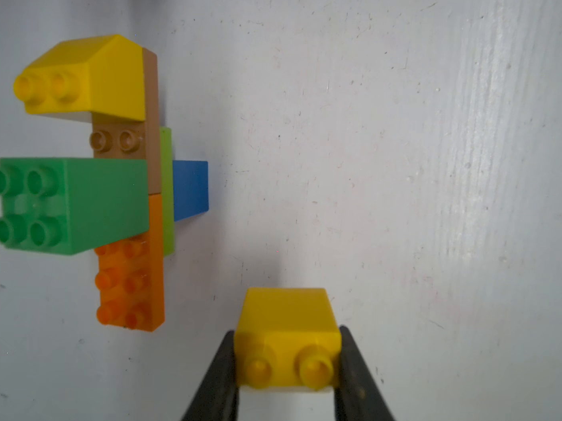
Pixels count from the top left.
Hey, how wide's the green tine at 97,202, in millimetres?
roughly 31 millimetres
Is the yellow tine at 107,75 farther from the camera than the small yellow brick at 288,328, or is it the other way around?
the yellow tine
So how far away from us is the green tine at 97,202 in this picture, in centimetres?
roughly 10.2 centimetres
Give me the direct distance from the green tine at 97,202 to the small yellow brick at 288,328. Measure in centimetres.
roughly 8.2 centimetres
